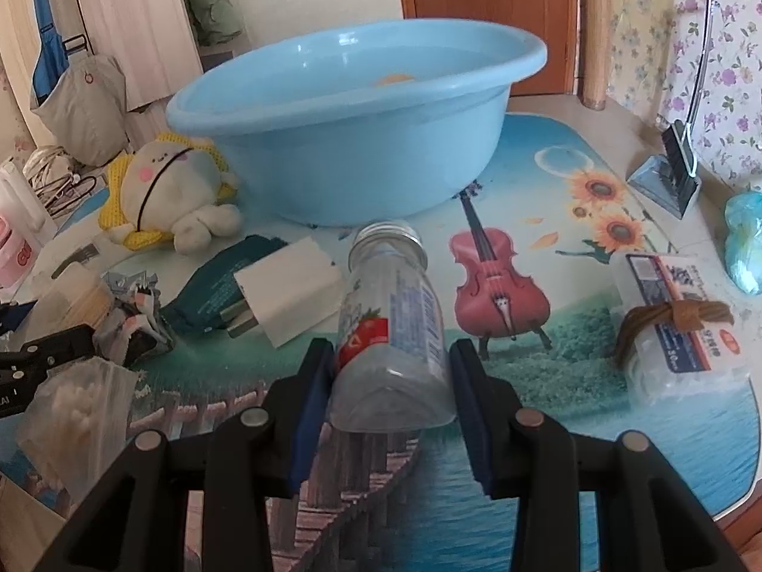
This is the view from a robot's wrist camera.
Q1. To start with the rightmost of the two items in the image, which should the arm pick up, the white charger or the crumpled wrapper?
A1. The white charger.

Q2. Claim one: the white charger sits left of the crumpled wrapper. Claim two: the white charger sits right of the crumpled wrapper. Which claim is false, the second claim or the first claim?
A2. The first claim.

